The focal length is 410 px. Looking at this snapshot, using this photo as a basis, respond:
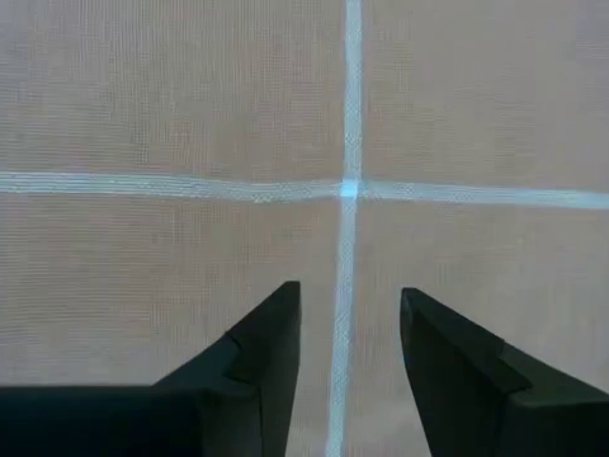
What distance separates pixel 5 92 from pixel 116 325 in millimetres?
83

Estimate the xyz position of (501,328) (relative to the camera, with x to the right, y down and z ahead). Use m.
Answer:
(0.081, 0.041, 0.165)

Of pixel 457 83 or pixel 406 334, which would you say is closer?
pixel 406 334

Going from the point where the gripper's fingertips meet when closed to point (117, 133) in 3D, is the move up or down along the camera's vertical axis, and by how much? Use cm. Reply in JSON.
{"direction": "up", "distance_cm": 5.1}

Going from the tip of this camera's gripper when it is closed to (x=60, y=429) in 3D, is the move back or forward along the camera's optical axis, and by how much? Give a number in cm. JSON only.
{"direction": "back", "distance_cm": 7.4}

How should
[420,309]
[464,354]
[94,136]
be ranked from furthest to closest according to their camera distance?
[94,136] → [420,309] → [464,354]

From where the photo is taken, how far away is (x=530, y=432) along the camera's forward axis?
2.05 inches

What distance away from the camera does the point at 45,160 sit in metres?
0.134

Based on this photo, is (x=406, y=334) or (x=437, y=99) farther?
(x=437, y=99)

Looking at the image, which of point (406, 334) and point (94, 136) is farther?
point (94, 136)

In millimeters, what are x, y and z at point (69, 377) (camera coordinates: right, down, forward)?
(-80, 51, 139)

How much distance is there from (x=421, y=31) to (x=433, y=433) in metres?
0.134

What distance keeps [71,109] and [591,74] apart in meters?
0.196

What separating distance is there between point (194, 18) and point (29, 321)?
11.4 cm

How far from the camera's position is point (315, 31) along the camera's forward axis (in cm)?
14.3

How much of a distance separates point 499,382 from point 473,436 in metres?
0.013

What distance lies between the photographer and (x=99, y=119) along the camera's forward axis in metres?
0.137

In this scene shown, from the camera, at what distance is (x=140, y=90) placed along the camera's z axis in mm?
138

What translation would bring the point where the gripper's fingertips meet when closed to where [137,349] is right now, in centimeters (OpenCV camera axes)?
(-7.0, 2.3, 3.4)

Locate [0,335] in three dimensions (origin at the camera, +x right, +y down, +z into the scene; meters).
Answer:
(-0.099, 0.035, 0.134)

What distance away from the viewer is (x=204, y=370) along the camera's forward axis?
0.202 ft

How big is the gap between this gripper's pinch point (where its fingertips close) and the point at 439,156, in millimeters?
77

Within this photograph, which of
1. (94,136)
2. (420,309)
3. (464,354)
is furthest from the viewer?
(94,136)

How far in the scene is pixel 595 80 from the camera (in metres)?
0.163

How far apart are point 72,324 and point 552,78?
0.200 metres

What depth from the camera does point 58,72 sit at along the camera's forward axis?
133 mm

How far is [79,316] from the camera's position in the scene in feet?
0.456
